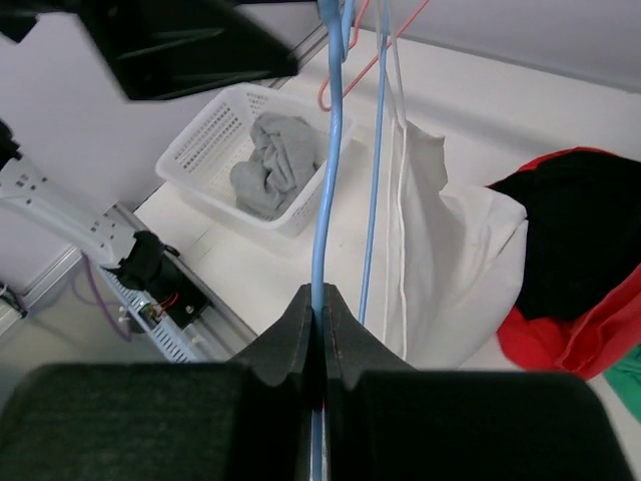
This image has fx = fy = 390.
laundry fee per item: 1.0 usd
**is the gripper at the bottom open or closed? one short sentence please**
it looks closed, with its fingers meeting in the middle.

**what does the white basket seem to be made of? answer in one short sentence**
it seems to be made of plastic.

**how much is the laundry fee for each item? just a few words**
1.0 usd per item

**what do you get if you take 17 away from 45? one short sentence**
you get 28.

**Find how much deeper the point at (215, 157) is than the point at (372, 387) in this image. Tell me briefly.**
81.7cm behind.

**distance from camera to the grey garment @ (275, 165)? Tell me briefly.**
70.5cm, roughly.

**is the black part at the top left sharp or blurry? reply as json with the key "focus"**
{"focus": "blurry"}

